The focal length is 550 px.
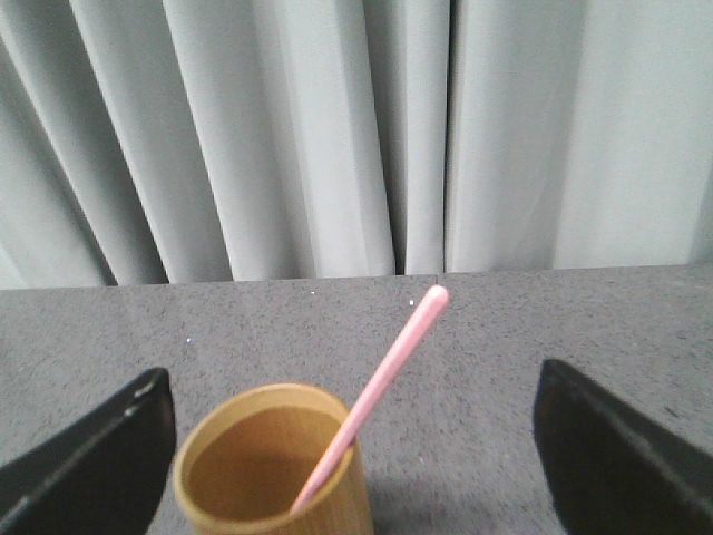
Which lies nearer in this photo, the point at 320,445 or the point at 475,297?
the point at 320,445

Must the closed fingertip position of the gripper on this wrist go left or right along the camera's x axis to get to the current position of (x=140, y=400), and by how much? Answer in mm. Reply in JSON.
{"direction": "left", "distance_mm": 40}

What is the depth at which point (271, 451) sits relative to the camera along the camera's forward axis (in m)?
0.292

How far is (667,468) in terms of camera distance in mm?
74

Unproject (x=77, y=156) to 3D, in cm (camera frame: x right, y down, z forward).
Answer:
(-28.7, -10.2, 57.6)

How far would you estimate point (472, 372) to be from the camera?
1.493 ft

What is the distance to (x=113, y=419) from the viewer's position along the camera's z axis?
8.9 centimetres

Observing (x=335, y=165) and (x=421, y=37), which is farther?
(x=335, y=165)

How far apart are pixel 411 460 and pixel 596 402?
12.59 inches

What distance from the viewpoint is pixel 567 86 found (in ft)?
1.641

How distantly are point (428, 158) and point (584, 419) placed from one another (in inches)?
17.42

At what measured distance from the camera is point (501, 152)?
0.516m

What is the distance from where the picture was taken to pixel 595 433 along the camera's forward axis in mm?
90

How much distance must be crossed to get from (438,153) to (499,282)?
0.483 feet

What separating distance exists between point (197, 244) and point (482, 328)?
33.9 cm

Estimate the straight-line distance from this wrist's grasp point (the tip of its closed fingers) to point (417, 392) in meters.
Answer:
0.340

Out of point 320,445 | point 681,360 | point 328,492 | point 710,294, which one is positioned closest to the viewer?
point 328,492

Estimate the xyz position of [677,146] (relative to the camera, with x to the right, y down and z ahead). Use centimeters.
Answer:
(28.5, -9.5, 48.6)

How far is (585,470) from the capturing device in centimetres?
9.4

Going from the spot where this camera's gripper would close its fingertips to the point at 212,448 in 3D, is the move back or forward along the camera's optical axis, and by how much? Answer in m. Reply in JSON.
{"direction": "forward", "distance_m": 0.152}

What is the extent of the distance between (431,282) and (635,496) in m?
0.497

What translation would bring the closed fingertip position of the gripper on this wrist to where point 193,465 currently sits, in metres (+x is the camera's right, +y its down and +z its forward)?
(-0.076, 0.064, 0.136)

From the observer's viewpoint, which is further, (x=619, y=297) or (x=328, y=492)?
(x=619, y=297)

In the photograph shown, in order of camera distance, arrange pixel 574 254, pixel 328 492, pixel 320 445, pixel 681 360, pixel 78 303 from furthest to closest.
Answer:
pixel 78 303, pixel 574 254, pixel 681 360, pixel 320 445, pixel 328 492

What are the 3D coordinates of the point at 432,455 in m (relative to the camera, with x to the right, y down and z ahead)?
(0.057, 0.142, 0.391)

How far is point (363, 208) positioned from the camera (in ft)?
1.838

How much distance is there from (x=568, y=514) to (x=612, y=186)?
1.623 feet
